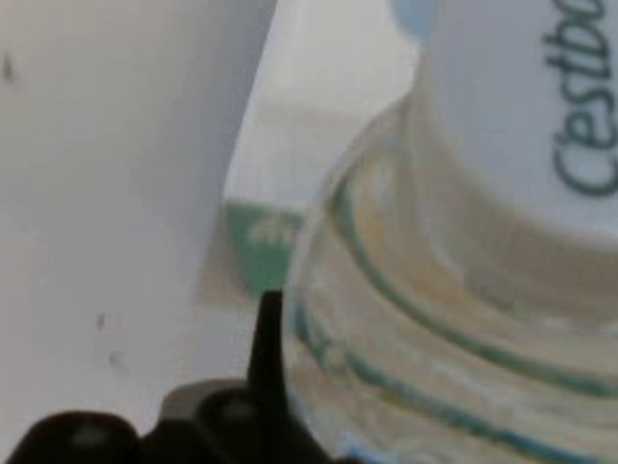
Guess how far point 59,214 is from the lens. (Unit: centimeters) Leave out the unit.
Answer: 51.4
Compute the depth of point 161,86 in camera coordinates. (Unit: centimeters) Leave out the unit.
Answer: 53.8
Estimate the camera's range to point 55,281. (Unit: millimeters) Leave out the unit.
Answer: 499
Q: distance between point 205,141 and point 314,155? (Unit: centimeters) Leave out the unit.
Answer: 10.3
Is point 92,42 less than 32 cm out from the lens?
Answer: No
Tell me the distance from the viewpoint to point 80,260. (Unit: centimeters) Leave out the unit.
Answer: 50.3
